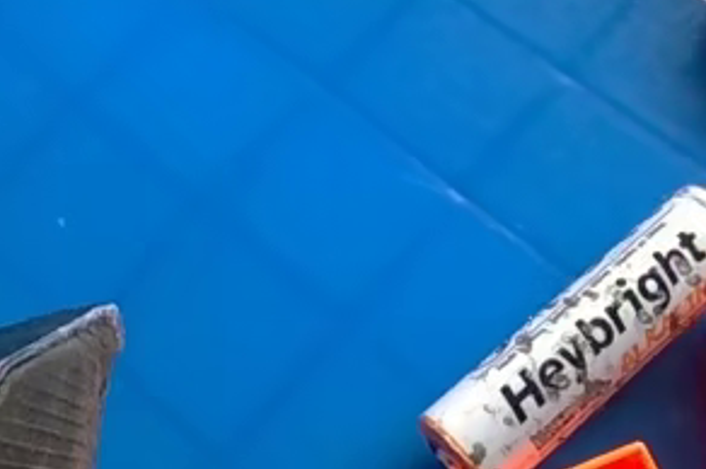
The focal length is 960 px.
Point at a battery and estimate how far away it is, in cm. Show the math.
Location: (499, 424)
Edge pixels: (556, 298), (628, 377)
Size in the image = √((628 - 556)² + (377 - 298)²) = 107 px
Real size ≈ 1.4 cm
Distance = focal length · real size / size in the image = 960 · 1.4 / 107 = 12.6 cm
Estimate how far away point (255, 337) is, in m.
0.138
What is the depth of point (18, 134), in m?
0.152
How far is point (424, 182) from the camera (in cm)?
14.6
